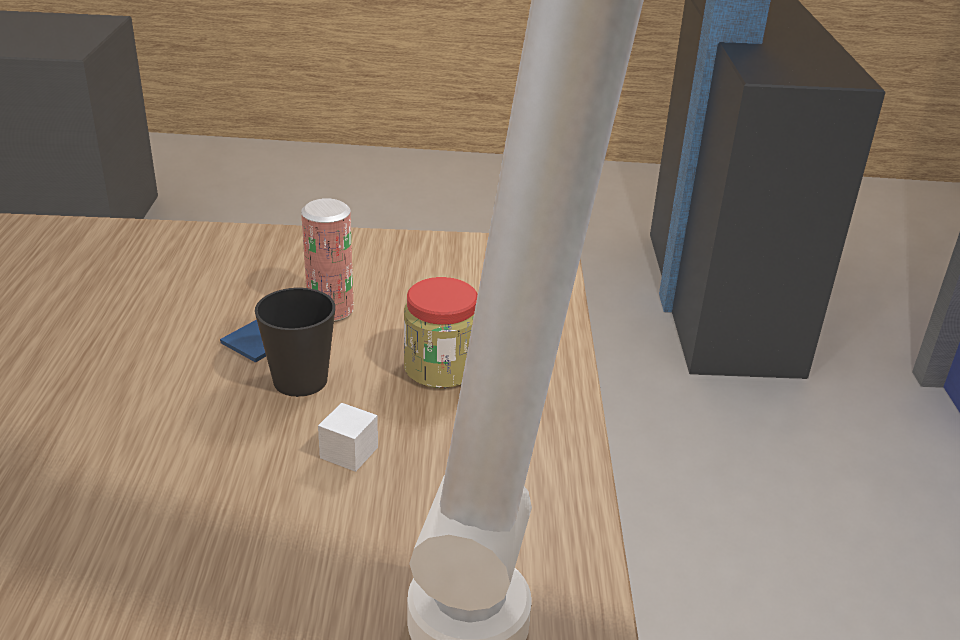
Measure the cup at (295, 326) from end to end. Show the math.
Actual span ≈ 11.1 cm
Opposite edges: (295, 288), (295, 396)
Span in pixels = 396 - 288 = 108 px
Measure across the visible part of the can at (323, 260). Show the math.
Actual span ≈ 5.1 cm
Opposite edges: (304, 261), (351, 259)
Span in pixels = sqrt((351 - 304)^2 + (261 - 259)^2) = 47 px
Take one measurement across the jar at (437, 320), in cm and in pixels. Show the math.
Actual span ≈ 11.4 cm
Opposite edges: (425, 385), (445, 277)
Span in pixels = sqrt((445 - 425)^2 + (385 - 277)^2) = 110 px
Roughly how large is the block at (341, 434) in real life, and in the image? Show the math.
Actual span ≈ 6.2 cm
Opposite edges: (318, 426), (377, 447)
Span in pixels = sqrt((377 - 318)^2 + (447 - 426)^2) = 63 px
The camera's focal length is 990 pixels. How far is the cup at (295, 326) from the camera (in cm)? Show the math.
Distance from the camera = focal length * actual span / span in pixels = 990 * 11.1 / 108 = 101.8 cm
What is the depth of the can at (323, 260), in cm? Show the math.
Distance from the camera = focal length * actual span / span in pixels = 990 * 5.1 / 47 = 107.4 cm
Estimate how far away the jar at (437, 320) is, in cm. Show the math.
Distance from the camera = focal length * actual span / span in pixels = 990 * 11.4 / 110 = 102.6 cm
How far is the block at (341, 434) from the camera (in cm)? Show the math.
Distance from the camera = focal length * actual span / span in pixels = 990 * 6.2 / 63 = 97.4 cm
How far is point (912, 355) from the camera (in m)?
2.55
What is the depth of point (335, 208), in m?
1.08
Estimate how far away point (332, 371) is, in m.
1.05
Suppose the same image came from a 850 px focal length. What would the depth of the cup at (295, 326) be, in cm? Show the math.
Distance from the camera = focal length * actual span / span in pixels = 850 * 11.1 / 108 = 87.4 cm
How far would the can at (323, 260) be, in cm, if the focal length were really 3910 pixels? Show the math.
Distance from the camera = focal length * actual span / span in pixels = 3910 * 5.1 / 47 = 424.3 cm
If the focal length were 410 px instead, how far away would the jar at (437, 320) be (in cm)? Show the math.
Distance from the camera = focal length * actual span / span in pixels = 410 * 11.4 / 110 = 42.5 cm
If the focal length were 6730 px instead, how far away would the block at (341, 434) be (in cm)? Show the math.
Distance from the camera = focal length * actual span / span in pixels = 6730 * 6.2 / 63 = 662.3 cm
